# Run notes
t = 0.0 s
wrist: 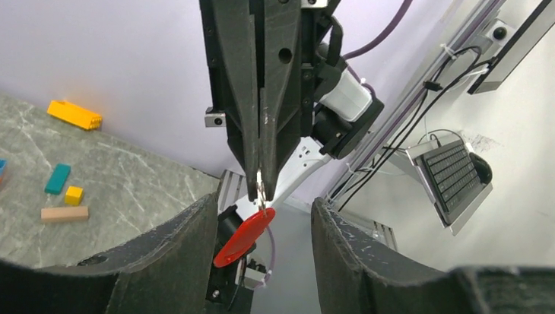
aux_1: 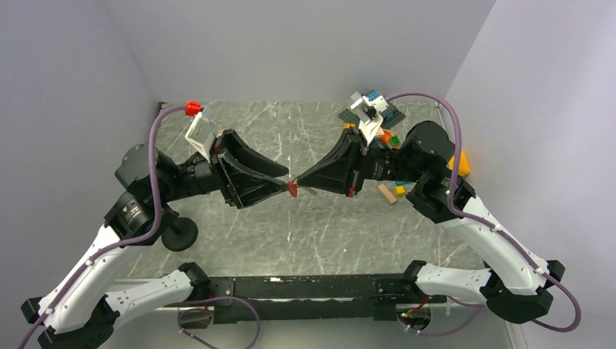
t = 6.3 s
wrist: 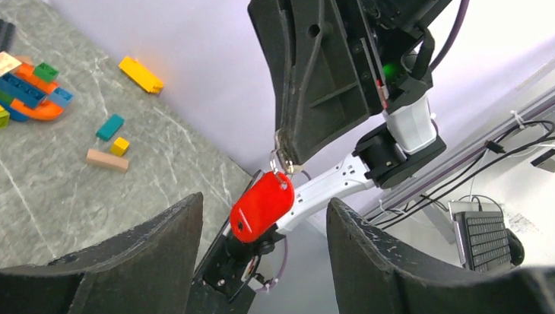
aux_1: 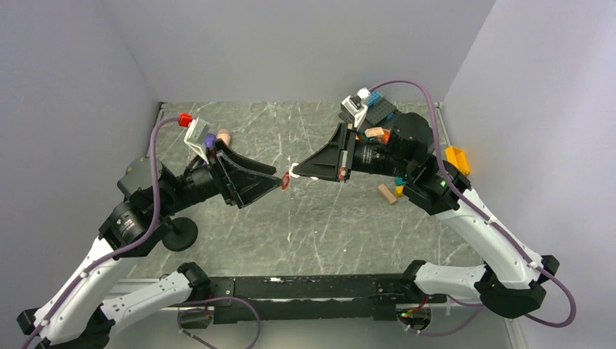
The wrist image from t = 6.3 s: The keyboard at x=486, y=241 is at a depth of 69.1 cm.
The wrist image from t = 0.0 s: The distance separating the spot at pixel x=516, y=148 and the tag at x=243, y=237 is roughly 116.8 cm.
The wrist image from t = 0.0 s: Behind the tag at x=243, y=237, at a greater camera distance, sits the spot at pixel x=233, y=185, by 73.2 cm.
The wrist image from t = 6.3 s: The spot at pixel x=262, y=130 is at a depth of 87.3 cm.
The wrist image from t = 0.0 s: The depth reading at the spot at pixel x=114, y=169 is 75.6 cm.
